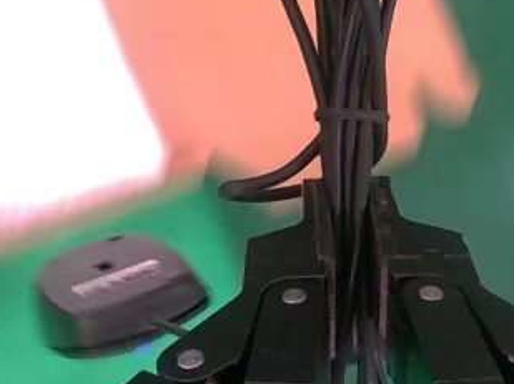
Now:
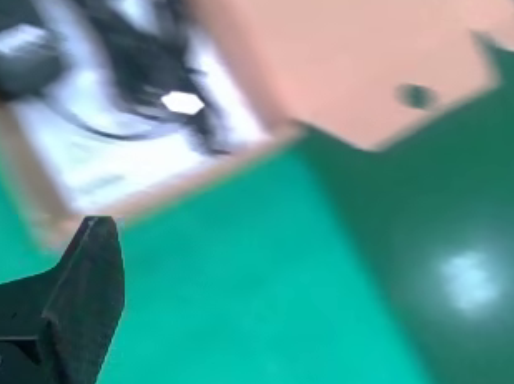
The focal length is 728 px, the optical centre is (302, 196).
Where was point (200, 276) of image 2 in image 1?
hidden
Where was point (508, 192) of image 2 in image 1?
hidden
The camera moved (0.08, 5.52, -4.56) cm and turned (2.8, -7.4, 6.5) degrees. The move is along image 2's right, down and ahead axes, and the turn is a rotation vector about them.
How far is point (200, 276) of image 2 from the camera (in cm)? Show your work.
In image 1: hidden, so can't triangulate
Depth by eye ~ 50.4 cm
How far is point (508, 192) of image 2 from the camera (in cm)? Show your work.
In image 1: hidden, so can't triangulate
Depth by eye ~ 63.7 cm
